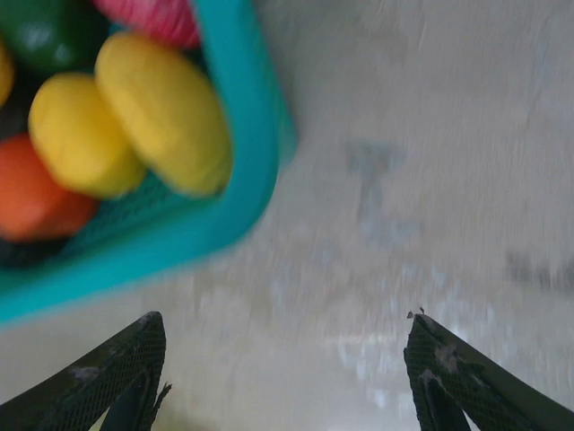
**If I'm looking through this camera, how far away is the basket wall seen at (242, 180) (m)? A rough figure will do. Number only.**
0.10

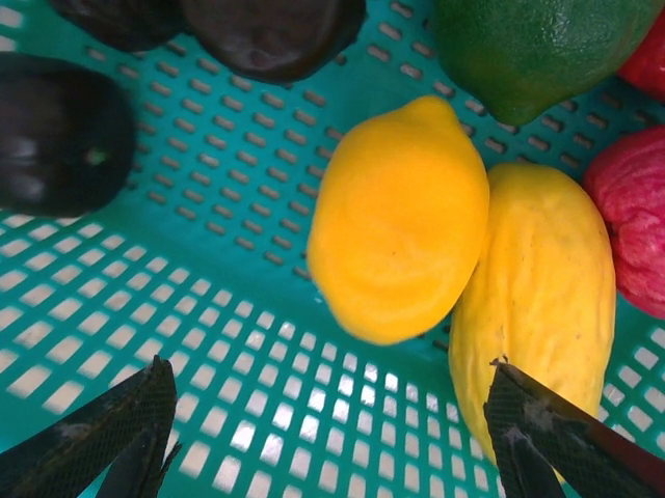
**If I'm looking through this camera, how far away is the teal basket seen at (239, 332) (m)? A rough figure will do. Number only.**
0.17

